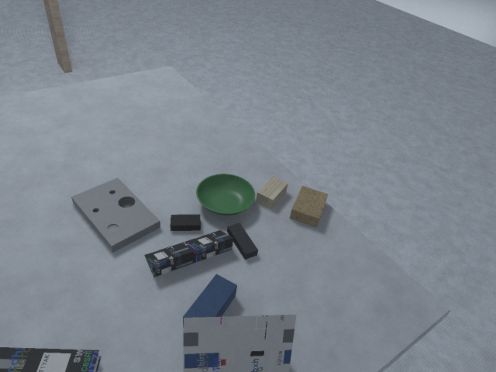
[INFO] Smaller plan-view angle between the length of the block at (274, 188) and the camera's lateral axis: 58°
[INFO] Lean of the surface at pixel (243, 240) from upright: 90°
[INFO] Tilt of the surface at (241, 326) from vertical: 21°
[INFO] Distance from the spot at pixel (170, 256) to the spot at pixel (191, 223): 3.7 inches
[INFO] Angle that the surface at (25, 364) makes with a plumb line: 90°
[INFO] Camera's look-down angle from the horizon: 41°
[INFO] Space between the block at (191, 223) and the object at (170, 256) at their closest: 0.5 inches
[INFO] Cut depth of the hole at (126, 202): 0.6 inches
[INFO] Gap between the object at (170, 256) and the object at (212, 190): 1.2 inches
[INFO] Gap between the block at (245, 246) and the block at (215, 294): 2.9 inches
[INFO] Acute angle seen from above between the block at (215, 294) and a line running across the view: 61°
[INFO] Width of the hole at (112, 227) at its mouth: 0.8 inches
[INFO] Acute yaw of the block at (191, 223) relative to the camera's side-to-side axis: 6°
